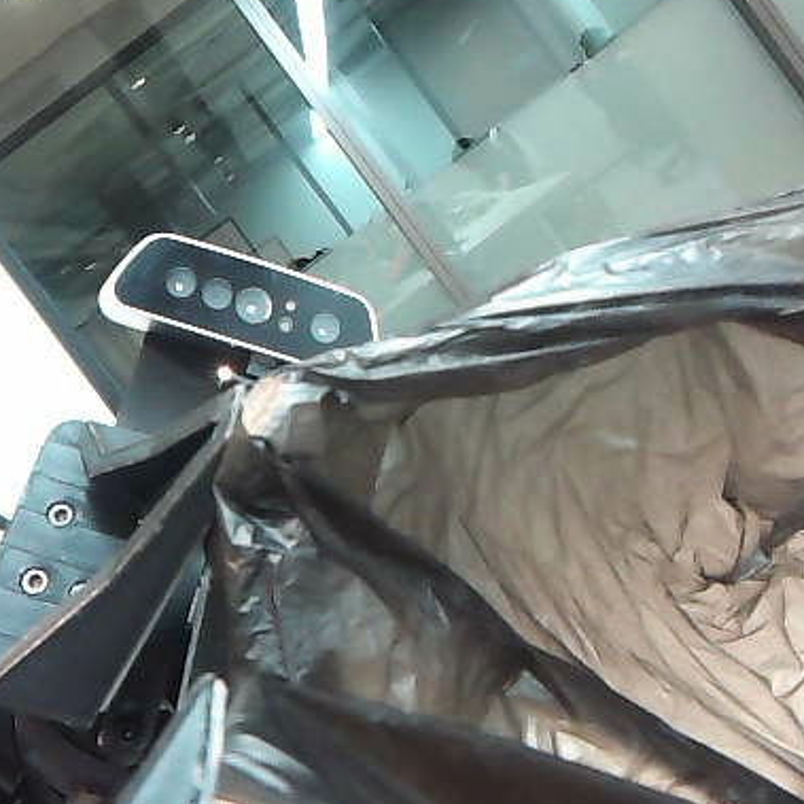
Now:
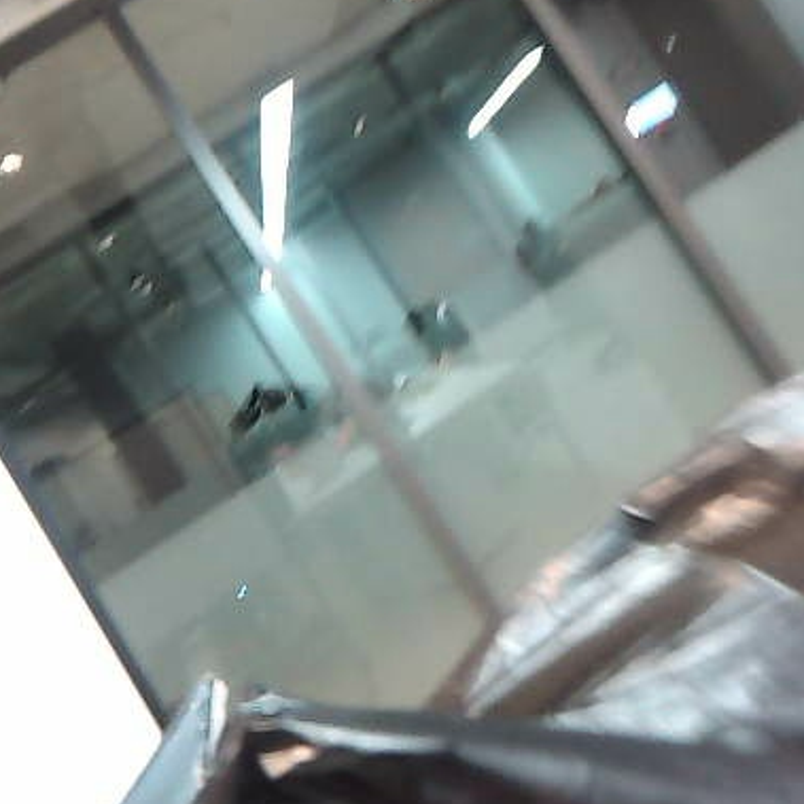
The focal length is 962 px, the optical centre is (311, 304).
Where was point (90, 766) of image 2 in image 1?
hidden
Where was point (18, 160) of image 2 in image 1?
out of view
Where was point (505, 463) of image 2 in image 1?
hidden
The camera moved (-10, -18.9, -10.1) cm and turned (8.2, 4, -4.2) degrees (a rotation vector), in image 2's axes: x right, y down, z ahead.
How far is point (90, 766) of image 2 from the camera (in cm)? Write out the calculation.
Same point in image 1: hidden, so can't triangulate
Estimated depth ~ 94.9 cm
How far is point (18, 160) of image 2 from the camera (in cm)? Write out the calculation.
Same point in image 1: out of view, so can't triangulate
Estimated depth ~ 327.0 cm
